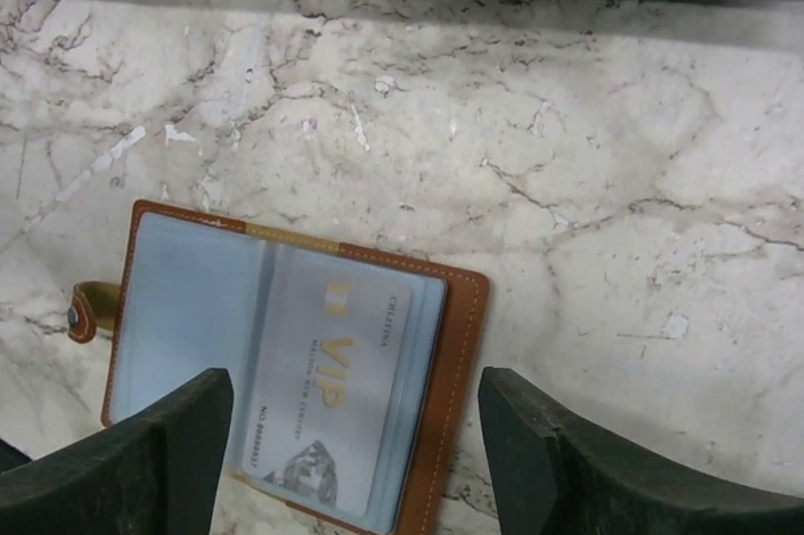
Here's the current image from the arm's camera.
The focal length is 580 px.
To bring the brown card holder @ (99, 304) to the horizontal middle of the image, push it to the right.
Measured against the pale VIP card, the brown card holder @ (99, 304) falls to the left in the image.
